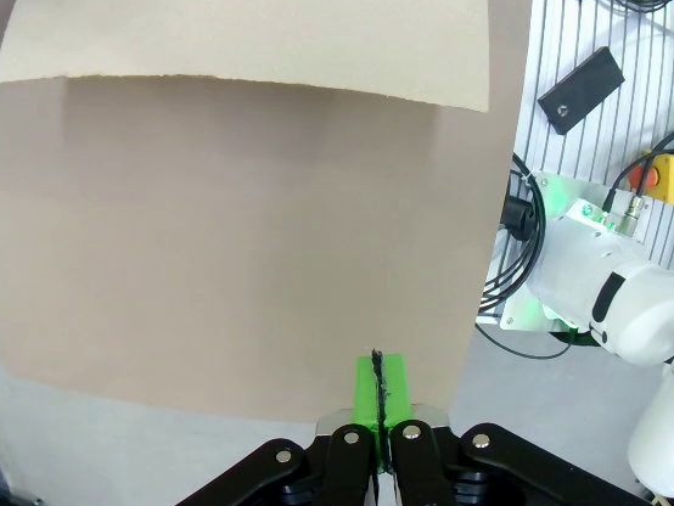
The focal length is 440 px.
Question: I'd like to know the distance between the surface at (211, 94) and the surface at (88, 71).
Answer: About 15.3cm, straight-line.

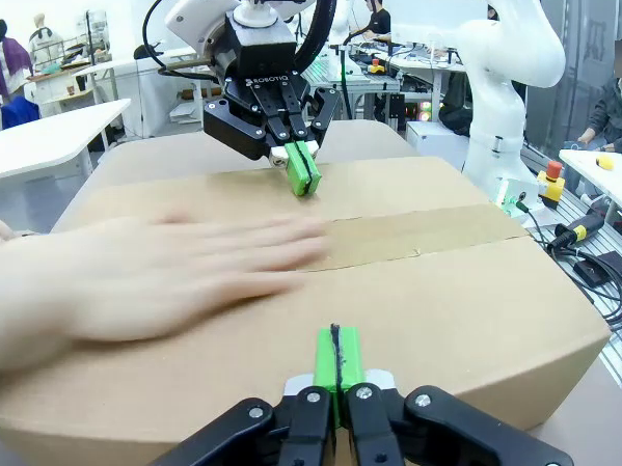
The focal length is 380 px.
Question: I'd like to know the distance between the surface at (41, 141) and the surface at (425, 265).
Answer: About 111.8cm, straight-line.

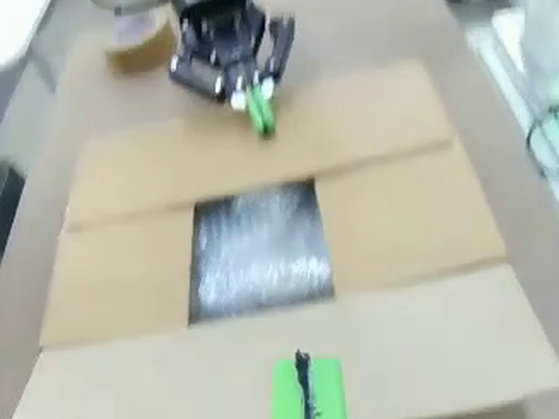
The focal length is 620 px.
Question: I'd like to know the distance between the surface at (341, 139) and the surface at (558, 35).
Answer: About 50.8cm, straight-line.

